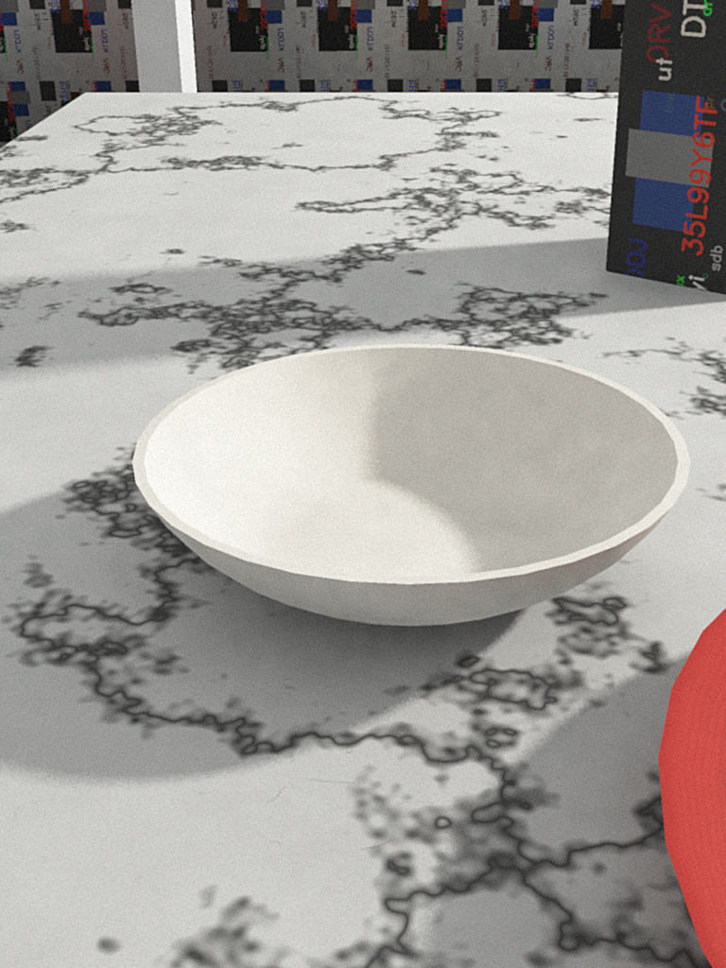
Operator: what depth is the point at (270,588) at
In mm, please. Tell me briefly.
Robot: It's roughly 294 mm from the lens.
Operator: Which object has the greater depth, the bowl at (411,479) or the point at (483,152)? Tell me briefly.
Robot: That's the point at (483,152).
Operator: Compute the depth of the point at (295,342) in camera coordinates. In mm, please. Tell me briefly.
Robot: The camera is 503 mm from the point at (295,342).
